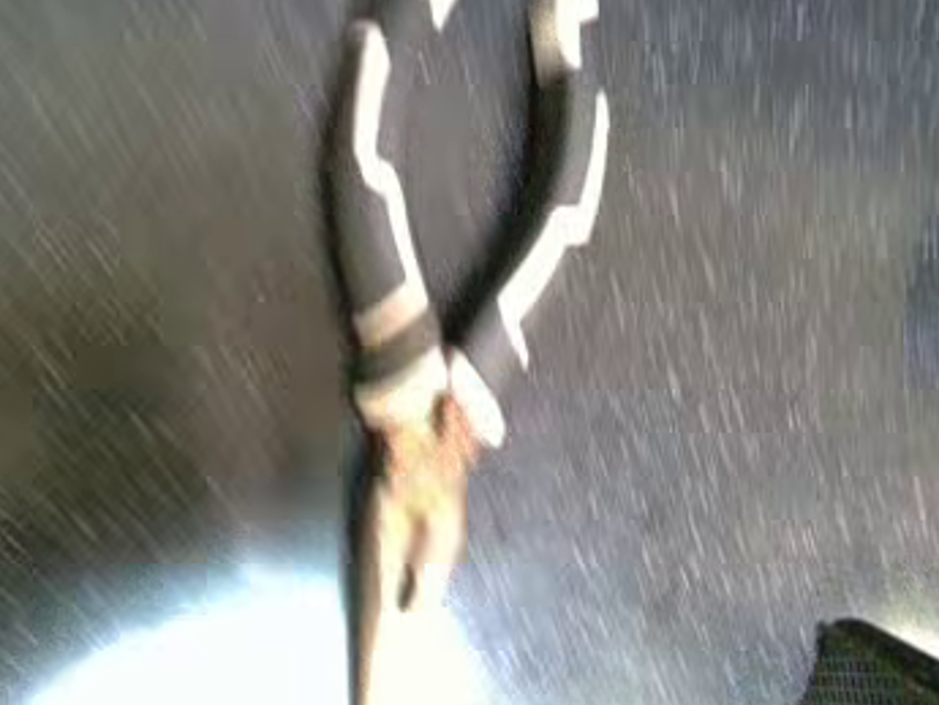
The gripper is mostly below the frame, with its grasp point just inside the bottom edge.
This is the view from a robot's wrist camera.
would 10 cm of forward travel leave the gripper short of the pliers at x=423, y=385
no
